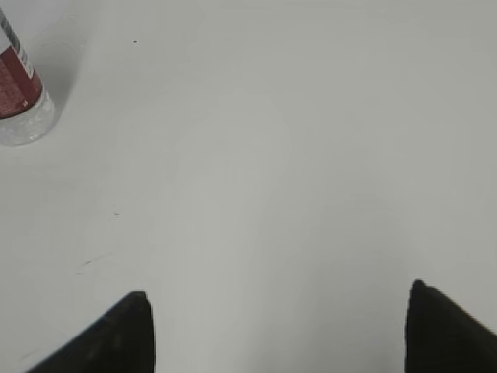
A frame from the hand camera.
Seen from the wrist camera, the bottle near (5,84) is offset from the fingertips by 8.2 in left.
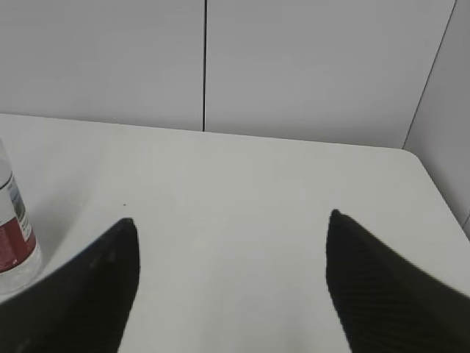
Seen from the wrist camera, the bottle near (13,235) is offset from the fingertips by 7.8 in left.
